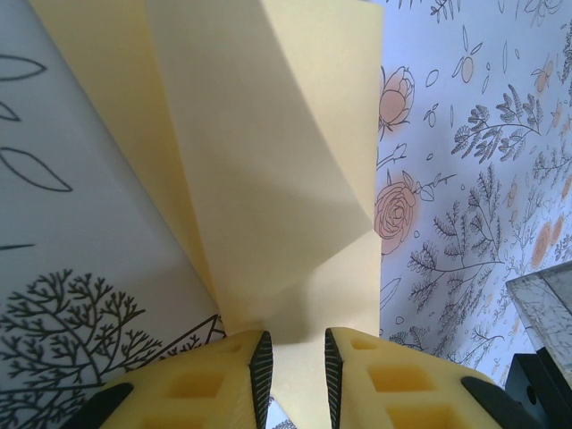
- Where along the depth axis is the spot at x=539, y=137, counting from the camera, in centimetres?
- 21 cm
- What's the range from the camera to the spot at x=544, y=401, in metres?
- 0.12 m
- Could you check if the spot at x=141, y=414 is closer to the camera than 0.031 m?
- no
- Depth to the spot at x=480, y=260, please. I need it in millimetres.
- 189 mm
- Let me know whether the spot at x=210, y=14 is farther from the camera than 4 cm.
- yes
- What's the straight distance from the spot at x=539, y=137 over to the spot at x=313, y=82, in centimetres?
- 19 cm
